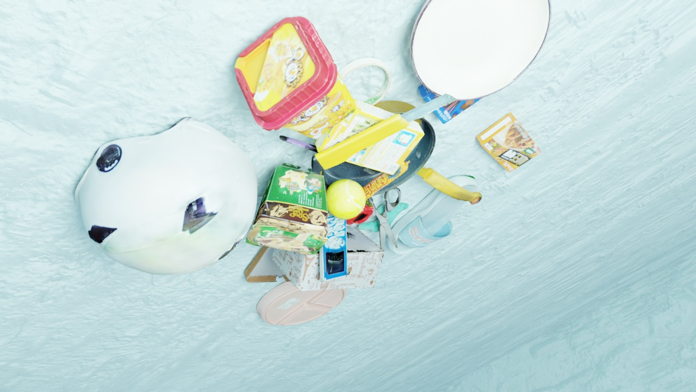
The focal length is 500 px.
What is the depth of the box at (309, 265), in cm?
98.1
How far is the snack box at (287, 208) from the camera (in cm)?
79.1
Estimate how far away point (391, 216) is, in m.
1.001
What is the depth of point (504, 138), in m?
0.939
